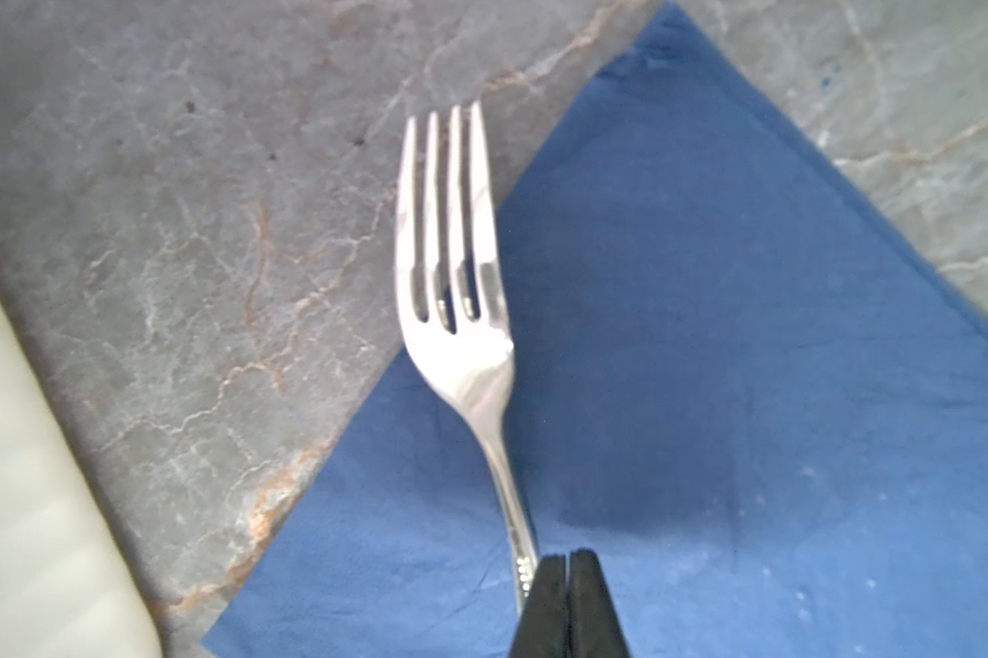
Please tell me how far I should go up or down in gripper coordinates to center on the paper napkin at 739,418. up by 1.1 inches
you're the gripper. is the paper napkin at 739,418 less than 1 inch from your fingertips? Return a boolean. false
